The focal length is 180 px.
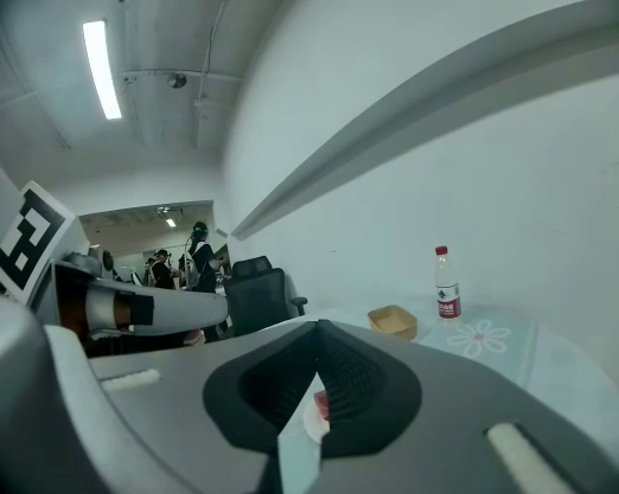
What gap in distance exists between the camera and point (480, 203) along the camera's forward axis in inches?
16.87

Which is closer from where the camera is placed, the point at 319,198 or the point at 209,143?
the point at 319,198

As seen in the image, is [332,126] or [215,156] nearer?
[332,126]

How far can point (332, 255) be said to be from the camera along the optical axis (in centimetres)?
112.6

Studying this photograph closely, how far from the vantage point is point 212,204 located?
3.205 metres

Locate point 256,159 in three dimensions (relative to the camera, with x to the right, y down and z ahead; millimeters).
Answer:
(-491, -797, 1506)

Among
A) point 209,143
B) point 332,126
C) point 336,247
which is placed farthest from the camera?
point 209,143

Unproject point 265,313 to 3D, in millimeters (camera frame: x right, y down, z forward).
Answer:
(-396, 590, 1531)

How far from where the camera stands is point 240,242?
10.648 feet

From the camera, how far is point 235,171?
2180mm

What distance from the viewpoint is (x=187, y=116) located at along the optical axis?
7.244 ft

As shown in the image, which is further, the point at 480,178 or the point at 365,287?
the point at 365,287

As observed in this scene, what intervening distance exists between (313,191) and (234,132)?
6.125ft

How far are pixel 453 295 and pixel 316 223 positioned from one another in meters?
0.943

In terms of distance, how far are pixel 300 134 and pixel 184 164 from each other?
328.8 centimetres

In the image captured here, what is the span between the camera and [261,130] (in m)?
1.345

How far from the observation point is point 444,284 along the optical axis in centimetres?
40.1

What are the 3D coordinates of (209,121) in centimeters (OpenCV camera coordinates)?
(-165.5, -200.5, 232.4)

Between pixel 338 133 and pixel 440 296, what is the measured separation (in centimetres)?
73.5

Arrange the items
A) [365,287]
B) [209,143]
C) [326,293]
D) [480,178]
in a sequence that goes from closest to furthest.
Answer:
[480,178], [365,287], [326,293], [209,143]

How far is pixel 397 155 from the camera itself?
646 millimetres

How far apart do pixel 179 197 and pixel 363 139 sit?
11.427 ft

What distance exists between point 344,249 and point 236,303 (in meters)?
1.114
